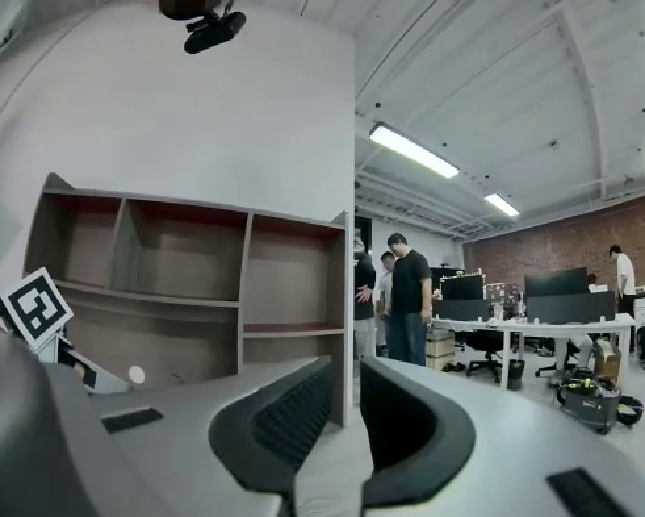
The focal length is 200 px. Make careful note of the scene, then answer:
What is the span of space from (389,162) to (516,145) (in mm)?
1746

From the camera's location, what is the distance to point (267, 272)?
22.54 inches

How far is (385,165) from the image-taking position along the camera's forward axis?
8.367 feet

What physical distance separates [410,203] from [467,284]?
2.088 m

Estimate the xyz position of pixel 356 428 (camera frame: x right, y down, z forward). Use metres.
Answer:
(0.081, 0.460, 0.435)

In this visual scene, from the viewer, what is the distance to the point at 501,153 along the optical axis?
1.821 meters

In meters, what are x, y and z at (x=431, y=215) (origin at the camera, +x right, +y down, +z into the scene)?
(2.313, -0.940, 3.803)

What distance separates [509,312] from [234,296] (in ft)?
8.050

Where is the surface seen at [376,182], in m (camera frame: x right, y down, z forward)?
(0.823, -1.196, 2.902)

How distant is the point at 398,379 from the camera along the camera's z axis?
74 mm

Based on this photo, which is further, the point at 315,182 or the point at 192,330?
the point at 315,182

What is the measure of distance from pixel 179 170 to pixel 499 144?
10.133ft

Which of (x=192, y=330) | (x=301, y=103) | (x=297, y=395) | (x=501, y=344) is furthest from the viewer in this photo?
(x=501, y=344)

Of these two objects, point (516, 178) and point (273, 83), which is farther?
point (516, 178)

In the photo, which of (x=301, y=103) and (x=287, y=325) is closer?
(x=287, y=325)

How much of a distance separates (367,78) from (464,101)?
0.999 meters

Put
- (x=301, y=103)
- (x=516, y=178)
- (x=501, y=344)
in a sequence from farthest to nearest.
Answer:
(x=516, y=178) > (x=501, y=344) > (x=301, y=103)

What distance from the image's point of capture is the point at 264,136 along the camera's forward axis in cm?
63.4

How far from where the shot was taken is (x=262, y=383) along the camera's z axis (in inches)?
2.92

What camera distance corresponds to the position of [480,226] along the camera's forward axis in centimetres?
385.7

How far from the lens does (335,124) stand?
75.8cm

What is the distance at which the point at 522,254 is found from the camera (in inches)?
119.43

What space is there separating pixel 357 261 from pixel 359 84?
1666mm
